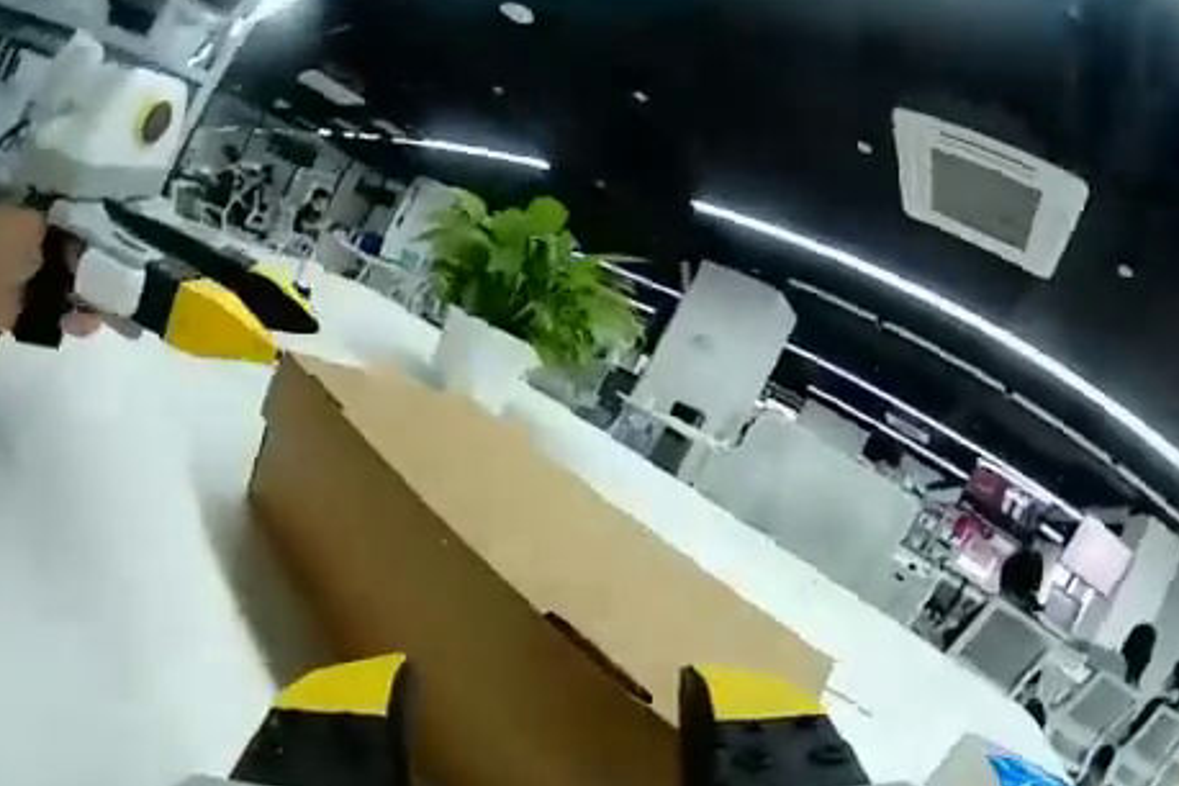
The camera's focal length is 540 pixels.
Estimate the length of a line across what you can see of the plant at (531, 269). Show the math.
Physical size ≈ 36.6 cm
Edge pixels: (440, 214), (638, 334)
Apparent size = √((638 - 440)² + (334 - 214)²) = 232 px
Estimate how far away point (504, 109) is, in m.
4.09
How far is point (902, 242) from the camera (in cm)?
269.8
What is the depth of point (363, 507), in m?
0.21
